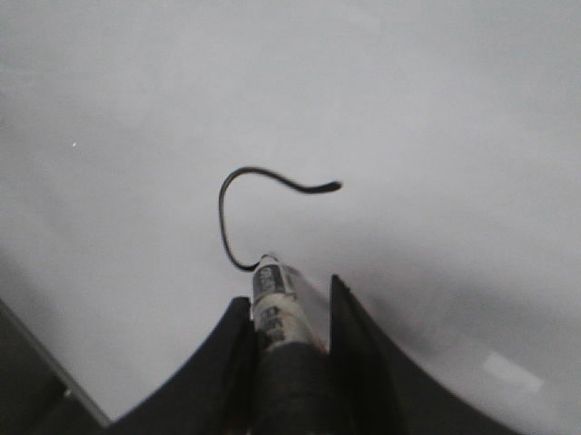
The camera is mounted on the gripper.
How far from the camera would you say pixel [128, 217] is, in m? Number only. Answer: 0.250
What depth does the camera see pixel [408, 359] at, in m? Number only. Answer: 0.080
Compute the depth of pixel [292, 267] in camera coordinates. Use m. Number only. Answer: 0.183
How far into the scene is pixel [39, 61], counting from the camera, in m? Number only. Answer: 0.248
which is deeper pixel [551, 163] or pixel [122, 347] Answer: pixel [122, 347]
